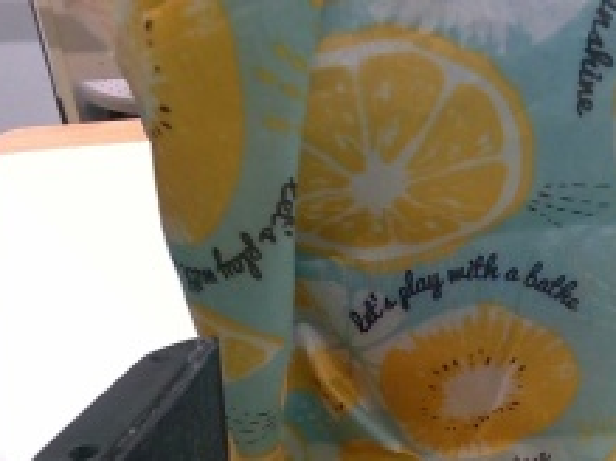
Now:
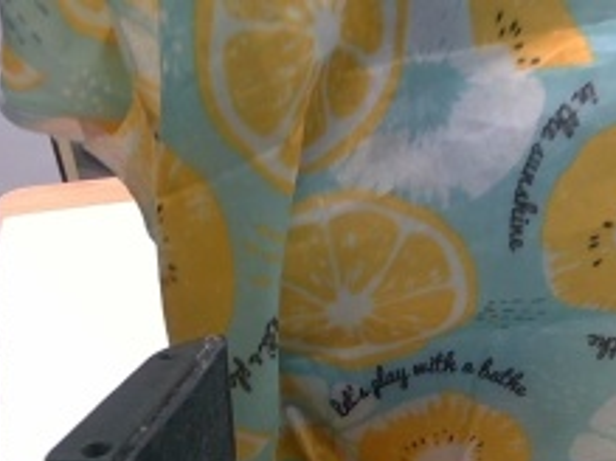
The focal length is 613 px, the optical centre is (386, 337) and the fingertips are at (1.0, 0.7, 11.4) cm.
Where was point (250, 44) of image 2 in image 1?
out of view
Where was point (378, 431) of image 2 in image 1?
[404, 351]
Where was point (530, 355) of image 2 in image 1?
[586, 260]
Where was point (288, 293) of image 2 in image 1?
[307, 157]
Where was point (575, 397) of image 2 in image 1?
out of view
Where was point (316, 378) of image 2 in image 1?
[334, 284]
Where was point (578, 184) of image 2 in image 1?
out of view
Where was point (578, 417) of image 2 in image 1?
out of view
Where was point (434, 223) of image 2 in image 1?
[487, 72]
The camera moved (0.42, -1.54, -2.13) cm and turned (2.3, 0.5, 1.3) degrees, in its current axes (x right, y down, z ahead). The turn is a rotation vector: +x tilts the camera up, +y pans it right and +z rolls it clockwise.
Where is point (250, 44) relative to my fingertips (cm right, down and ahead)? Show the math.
Match in image 1: out of view, so can't triangulate
Depth by eye: about 9.8 cm
Right of the camera = (x - centre x) * depth / focal length = (250 - 386) * 9.8 / 613 = -2.2 cm
Down from the camera = (y - centre y) * depth / focal length = (44 - 337) * 9.8 / 613 = -4.7 cm
From the fingertips = (right, down, depth) - fingertips = (-2.2, -4.7, 9.8) - (1.0, 0.7, 11.4) = (-3.2, -5.4, -1.6) cm
Between the fingers? no
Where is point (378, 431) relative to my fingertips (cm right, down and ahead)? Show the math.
Match in image 1: (404, 351)
Lens distortion: small
Corrected for the turn = (404, 351) rotated by (-2.3, -0.5, -1.3) degrees = (399, 375)
Shift in y = 375 - 431 = -56 px
Pixels from centre = 375 - 337 = 38 px
Depth = (focal length * move down - pixels from centre * move ahead) / shift = (613 * (-1.54) - 38 * (-2.13)) / (-56) = (-944.02 - (-80.94)) / (-56) = -863.08 / (-56) = 15.4 cm
Right of the camera = (x - centre x) * depth / focal length = (378 - 386) * 15.4 / 613 = -0.2 cm
Down from the camera = (y - centre y) * depth / focal length = (431 - 337) * 15.4 / 613 = 2.4 cm
From the fingertips = (right, down, depth) - fingertips = (-0.2, 2.4, 15.4) - (1.0, 0.7, 11.4) = (-1.2, 1.7, 4.0) cm
Between the fingers? no
